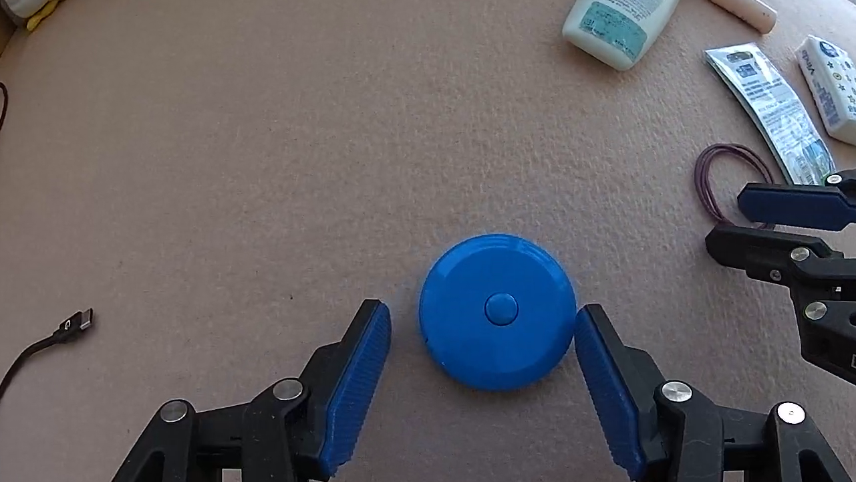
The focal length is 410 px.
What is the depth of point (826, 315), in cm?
8.3
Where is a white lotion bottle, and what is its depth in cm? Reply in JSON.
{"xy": [627, 2], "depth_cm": 17.7}
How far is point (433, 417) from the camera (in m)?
0.120
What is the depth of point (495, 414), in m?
0.123
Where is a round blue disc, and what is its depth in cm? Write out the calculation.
Position in the image: (497, 310)
Edge pixels: (442, 257), (553, 368)
Span in the image = sqrt((553 - 442)^2 + (368 - 257)^2) = 157 px
Physical span ≈ 4.8 cm
Depth = focal length * physical span / span in the image = 410 * 4.8 / 157 = 12.5 cm
